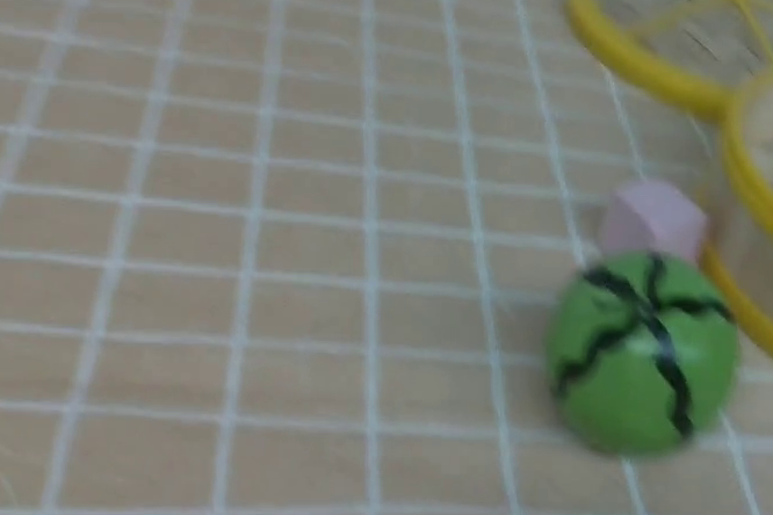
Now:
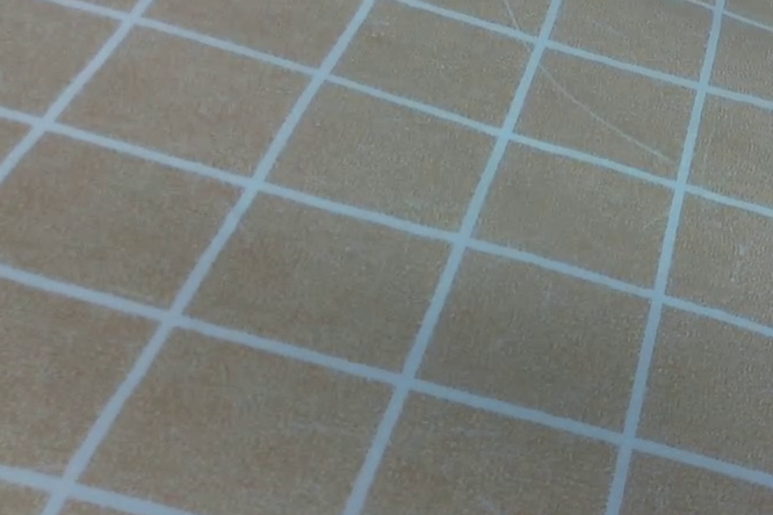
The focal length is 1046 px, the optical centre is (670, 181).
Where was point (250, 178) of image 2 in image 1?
out of view
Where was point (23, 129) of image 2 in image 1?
out of view
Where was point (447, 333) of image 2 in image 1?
out of view
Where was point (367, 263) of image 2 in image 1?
out of view
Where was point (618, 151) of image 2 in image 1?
out of view
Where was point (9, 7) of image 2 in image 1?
out of view
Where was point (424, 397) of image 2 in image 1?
out of view
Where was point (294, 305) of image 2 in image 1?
out of view
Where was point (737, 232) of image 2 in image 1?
out of view
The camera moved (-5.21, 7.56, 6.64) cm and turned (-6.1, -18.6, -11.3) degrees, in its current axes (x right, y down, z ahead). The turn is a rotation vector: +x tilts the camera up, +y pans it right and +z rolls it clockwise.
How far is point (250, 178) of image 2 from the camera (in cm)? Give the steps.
In image 1: out of view, so can't triangulate
Estimated depth ≈ 23.7 cm
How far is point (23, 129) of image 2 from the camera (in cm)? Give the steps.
In image 1: out of view, so can't triangulate
Estimated depth ≈ 22.9 cm
